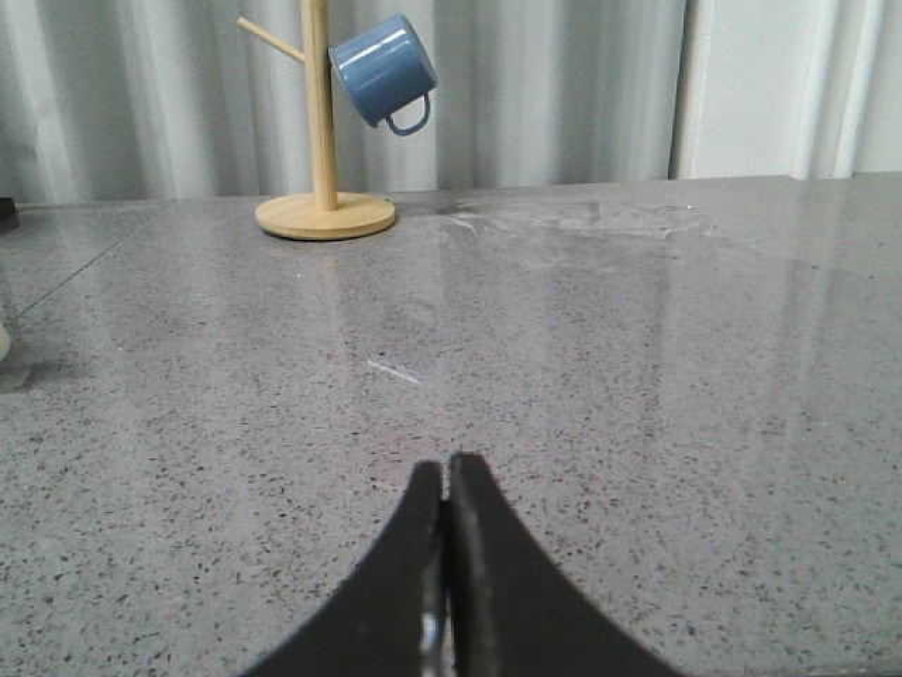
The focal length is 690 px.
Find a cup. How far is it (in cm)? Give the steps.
Pixel: (384, 66)
Edge pixels: (352, 101), (429, 60)
Apparent span = sqrt((429 - 352)^2 + (101 - 60)^2) = 87 px
Physical span ≈ 7.2 cm
Distance from the camera = focal length * physical span / apparent span = 690 * 7.2 / 87 = 57.1 cm
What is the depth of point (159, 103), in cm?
74.0
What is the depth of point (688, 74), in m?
0.766
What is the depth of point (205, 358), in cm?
38.6
